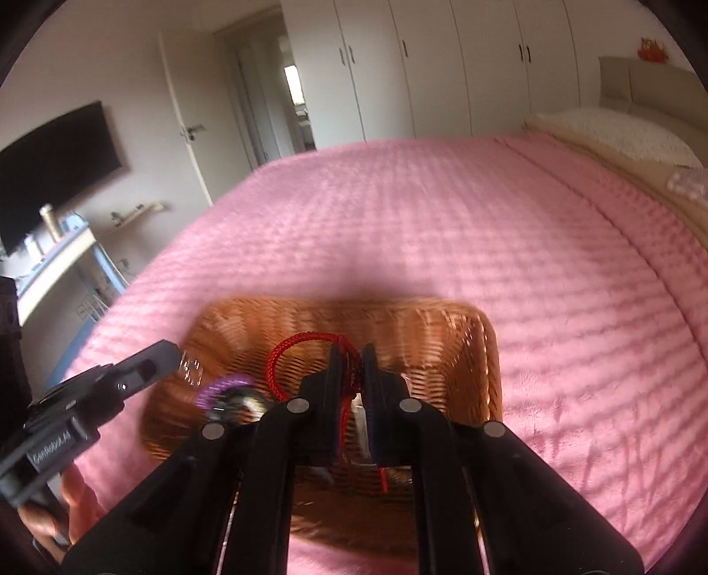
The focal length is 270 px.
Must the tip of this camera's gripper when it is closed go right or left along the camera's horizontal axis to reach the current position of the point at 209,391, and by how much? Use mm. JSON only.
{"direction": "left", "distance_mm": 114}

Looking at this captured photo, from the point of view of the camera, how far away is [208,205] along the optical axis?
2014 millimetres

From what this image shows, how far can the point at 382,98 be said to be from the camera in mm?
1516

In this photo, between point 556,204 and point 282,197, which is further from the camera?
point 282,197

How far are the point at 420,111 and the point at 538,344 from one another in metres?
1.840

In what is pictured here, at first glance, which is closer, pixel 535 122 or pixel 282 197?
pixel 282 197

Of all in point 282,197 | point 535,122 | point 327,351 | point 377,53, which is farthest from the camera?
point 377,53

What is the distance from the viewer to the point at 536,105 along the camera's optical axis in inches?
50.96

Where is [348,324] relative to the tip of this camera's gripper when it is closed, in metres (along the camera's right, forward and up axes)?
(-0.005, 0.121, 0.002)

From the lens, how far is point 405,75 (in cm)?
138.4

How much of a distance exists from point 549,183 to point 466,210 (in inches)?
13.17

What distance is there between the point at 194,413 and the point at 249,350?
10.0 cm

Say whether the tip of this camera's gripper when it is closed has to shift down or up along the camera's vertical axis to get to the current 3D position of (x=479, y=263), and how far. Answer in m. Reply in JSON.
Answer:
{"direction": "up", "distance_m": 0.070}

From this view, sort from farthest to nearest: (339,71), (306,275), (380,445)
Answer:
(339,71) → (306,275) → (380,445)

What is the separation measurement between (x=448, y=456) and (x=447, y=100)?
201.4cm

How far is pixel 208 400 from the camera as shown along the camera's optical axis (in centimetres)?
18.4

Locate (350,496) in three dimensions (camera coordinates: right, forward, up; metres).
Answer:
(-0.002, 0.155, -0.151)

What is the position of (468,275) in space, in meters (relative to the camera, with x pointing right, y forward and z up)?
(0.150, 0.330, 0.016)

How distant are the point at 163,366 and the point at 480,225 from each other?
0.464 metres

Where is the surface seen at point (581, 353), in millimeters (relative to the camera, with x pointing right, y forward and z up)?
(241, 206, -69)

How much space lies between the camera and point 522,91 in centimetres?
125.8

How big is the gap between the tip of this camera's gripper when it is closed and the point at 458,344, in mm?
124

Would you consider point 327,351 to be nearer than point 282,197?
Yes

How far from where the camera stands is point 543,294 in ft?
0.917

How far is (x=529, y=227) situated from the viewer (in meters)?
0.394

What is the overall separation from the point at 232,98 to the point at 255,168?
86.9 cm

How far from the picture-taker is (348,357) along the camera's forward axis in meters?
0.118
